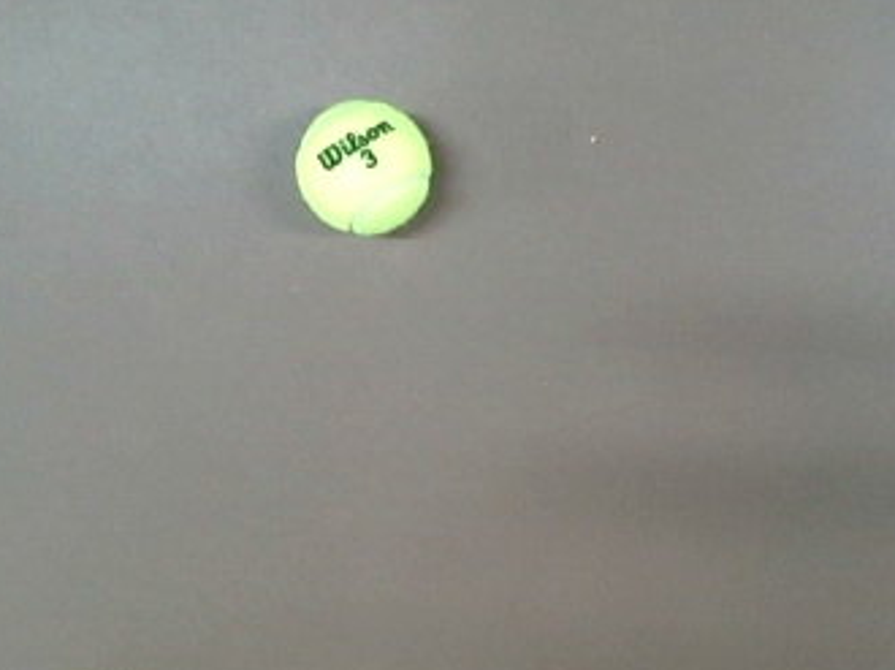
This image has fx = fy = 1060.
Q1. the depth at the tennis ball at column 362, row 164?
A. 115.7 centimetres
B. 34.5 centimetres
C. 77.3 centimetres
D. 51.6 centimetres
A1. D.

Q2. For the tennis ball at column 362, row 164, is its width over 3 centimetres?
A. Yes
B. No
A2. A.

